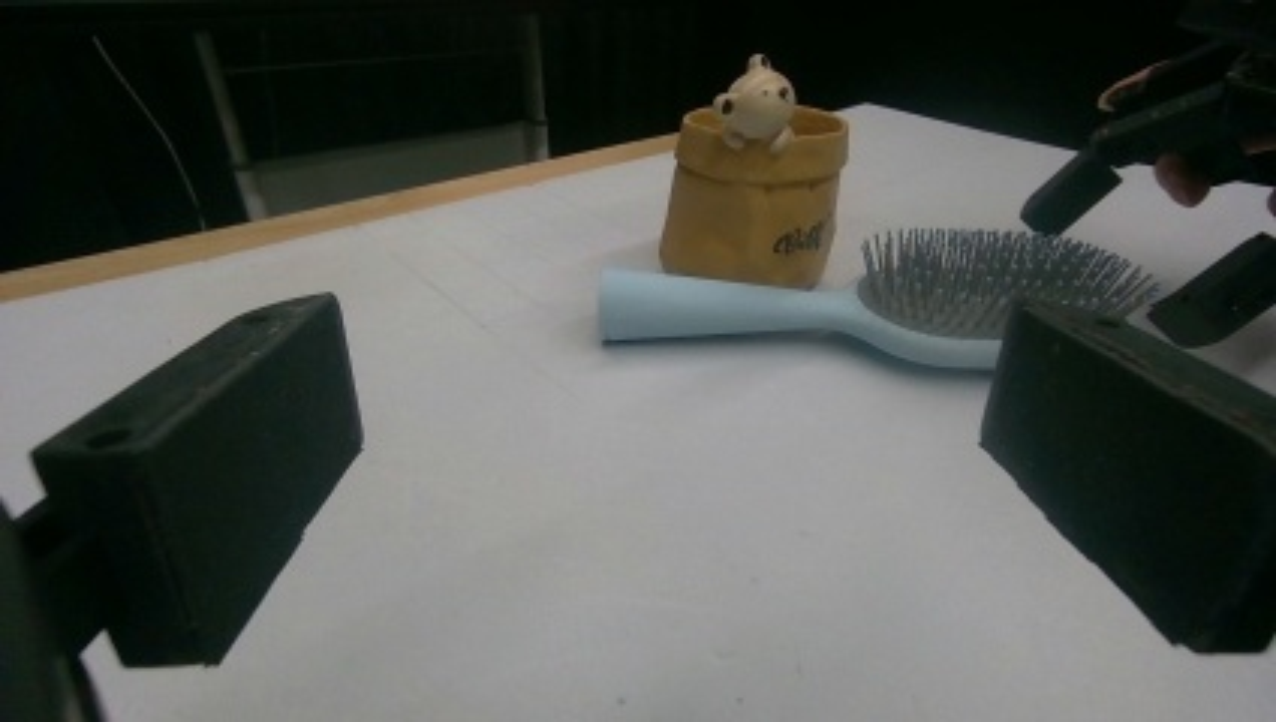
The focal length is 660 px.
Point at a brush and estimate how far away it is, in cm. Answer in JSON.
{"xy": [946, 281], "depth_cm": 26.1}
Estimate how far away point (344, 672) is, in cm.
15.3
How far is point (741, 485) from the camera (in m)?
0.208
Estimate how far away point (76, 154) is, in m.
1.198
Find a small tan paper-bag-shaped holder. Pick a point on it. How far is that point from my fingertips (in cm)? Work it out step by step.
Where the fingertips would meet: pixel (668, 334), depth ≈ 10.8 cm
Small tan paper-bag-shaped holder: pixel (750, 221), depth ≈ 27.7 cm
Ahead = object depth - fingertip depth = 27.7 - 10.8 = 16.9 cm
Right of the fingertips ≈ 4.2 cm
Down from the fingertips ≈ -5.5 cm
Distance = √(ahead² + right² + down²) = √(16.9² + 4.2² + (-5.5)²) = 18.3 cm
